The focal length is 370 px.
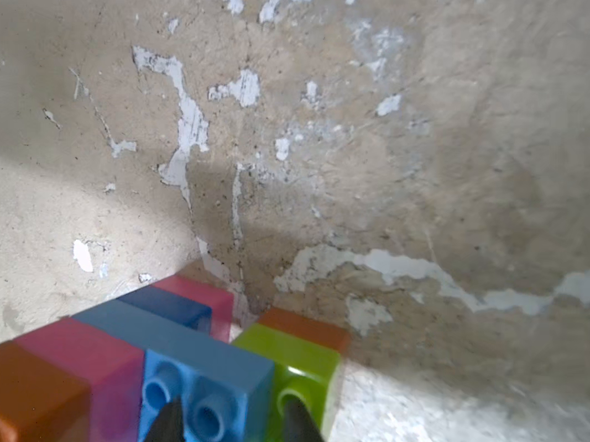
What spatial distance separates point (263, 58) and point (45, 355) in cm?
11.9

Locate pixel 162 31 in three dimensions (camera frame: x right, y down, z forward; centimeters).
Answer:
(-5.9, -7.8, 15.5)

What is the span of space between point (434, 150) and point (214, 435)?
104mm

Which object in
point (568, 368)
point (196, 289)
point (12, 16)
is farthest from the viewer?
point (12, 16)

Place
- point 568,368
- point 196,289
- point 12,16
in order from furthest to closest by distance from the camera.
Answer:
point 12,16
point 196,289
point 568,368

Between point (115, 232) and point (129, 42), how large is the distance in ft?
0.278

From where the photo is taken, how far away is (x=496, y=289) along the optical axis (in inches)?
5.12

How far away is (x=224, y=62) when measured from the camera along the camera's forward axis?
0.148m

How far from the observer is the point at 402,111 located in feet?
0.434

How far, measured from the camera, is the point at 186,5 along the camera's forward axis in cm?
15.1

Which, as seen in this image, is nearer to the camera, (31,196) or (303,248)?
(303,248)

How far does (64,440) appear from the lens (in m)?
0.076

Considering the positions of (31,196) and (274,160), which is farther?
(31,196)

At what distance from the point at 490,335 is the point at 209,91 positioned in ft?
0.424

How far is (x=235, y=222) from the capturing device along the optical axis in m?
0.153

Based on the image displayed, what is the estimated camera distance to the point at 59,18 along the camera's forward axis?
17.1cm

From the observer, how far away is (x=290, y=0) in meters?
0.139

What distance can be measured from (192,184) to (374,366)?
97 millimetres

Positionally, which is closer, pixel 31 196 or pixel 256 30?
pixel 256 30

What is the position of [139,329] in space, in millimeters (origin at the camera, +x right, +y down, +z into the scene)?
(-49, 32, 111)

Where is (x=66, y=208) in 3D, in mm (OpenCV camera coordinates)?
(-122, -6, 181)

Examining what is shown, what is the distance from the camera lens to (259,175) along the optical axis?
14.9 cm

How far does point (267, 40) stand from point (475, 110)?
0.246 ft
